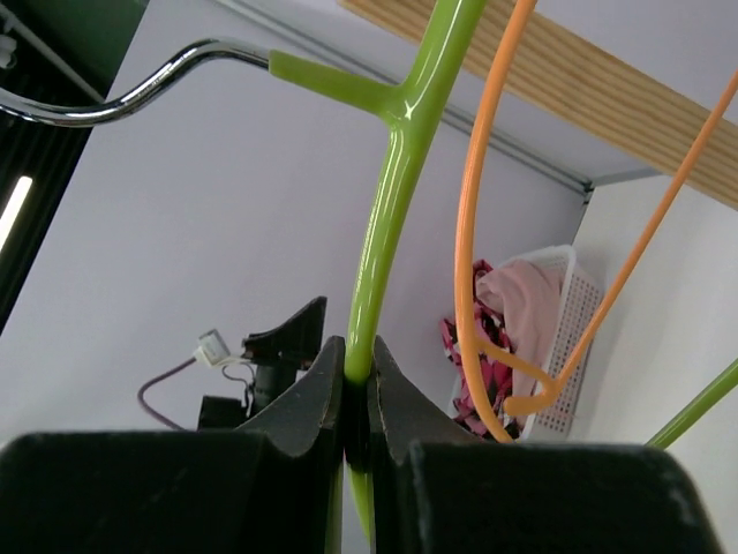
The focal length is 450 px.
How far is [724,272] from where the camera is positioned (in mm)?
590

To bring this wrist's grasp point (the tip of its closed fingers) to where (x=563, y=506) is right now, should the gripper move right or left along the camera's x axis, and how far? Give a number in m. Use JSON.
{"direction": "right", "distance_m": 0.017}

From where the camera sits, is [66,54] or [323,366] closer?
[323,366]

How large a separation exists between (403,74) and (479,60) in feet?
1.997

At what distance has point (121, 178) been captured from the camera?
2.666 feet

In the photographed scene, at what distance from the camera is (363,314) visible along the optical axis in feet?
0.326

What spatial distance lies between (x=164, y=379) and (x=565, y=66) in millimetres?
836

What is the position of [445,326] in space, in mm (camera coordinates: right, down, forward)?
(159, 94, 939)

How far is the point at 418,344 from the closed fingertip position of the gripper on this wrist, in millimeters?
826

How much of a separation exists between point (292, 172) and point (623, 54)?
0.568 m

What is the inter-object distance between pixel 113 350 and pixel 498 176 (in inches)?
33.21

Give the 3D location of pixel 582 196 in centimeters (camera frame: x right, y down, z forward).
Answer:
(47.8, -18.8, 100.4)

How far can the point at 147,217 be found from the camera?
82.8 centimetres

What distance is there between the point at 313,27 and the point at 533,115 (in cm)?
42.5

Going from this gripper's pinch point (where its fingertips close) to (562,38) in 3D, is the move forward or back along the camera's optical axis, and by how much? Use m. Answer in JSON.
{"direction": "forward", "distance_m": 0.139}

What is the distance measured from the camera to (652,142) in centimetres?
31.7

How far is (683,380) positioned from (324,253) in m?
0.620

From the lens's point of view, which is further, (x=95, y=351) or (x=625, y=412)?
(x=95, y=351)

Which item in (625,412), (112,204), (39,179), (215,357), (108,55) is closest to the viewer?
(215,357)

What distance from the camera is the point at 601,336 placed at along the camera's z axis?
2.461 feet

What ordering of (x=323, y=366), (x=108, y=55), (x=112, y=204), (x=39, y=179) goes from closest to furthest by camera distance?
(x=323, y=366) → (x=112, y=204) → (x=108, y=55) → (x=39, y=179)

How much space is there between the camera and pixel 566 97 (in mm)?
302

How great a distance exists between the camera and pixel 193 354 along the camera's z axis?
0.868m

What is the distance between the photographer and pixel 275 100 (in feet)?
2.804

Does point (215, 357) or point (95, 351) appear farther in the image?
point (95, 351)

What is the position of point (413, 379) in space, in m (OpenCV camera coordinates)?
(0.095, 0.209, 0.965)

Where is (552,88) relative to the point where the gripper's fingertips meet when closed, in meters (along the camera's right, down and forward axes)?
(0.127, -0.149, 0.150)
